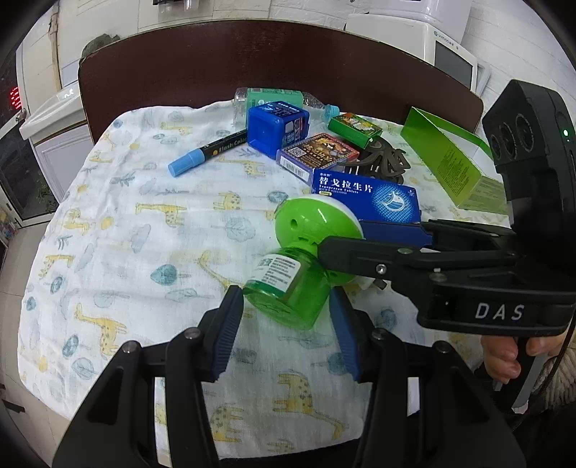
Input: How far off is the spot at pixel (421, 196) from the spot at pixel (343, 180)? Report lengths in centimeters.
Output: 13.4 cm
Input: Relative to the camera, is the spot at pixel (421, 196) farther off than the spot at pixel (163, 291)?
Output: Yes
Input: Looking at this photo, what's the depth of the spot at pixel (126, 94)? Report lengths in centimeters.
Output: 21.4 cm
